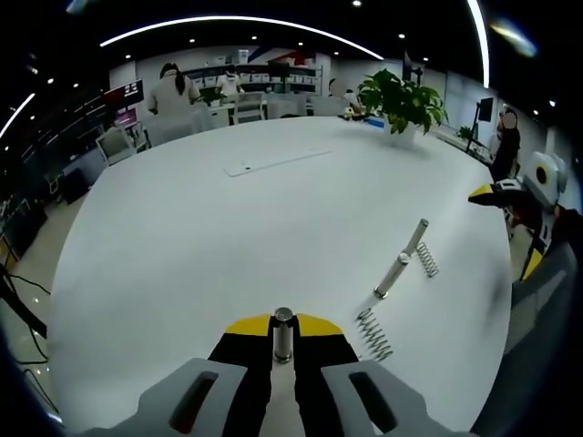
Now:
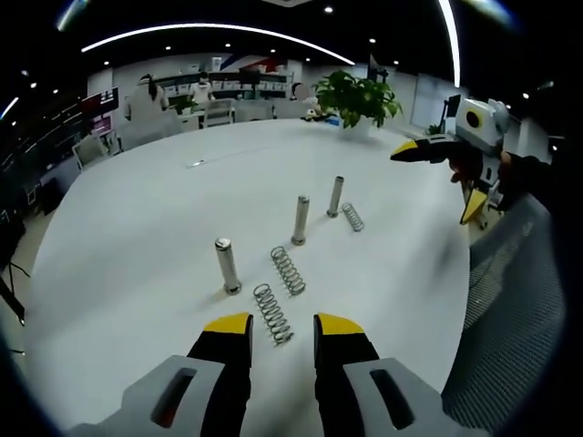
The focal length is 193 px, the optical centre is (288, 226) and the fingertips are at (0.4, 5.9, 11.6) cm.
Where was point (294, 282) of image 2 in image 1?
[382, 346]
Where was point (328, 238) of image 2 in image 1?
[407, 288]
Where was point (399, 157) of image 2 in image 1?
[475, 197]
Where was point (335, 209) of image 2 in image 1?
[412, 252]
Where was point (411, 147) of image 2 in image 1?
[487, 191]
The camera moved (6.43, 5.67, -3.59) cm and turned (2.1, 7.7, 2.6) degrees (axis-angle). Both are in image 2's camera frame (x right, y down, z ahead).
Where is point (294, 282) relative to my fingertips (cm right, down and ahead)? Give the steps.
Match in image 1: (382, 346)
Lens distortion: too large to triangulate
Estimated depth ~ 17.7 cm
Right of the camera ~ 0.6 cm
Down from the camera ~ 5.3 cm
From the fingertips = (right, down, depth) - fingertips = (0.6, 5.3, 17.7) - (0.4, 5.9, 11.6) = (0.2, -0.6, 6.1) cm
Is that point where the fingertips would close? no
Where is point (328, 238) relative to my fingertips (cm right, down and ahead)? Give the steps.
Match in image 1: (407, 288)
Lens distortion: too large to triangulate
Estimated depth ~ 23.1 cm
Right of the camera = (x - centre x) * depth / focal length = (328 - 288) * 23.1 / 193 = 4.8 cm
Down from the camera = (y - centre y) * depth / focal length = (238 - 226) * 23.1 / 193 = 1.4 cm
From the fingertips = (right, down, depth) - fingertips = (4.8, 1.4, 23.1) - (0.4, 5.9, 11.6) = (4.4, -4.5, 11.5) cm
Is that point where the fingertips would close? no
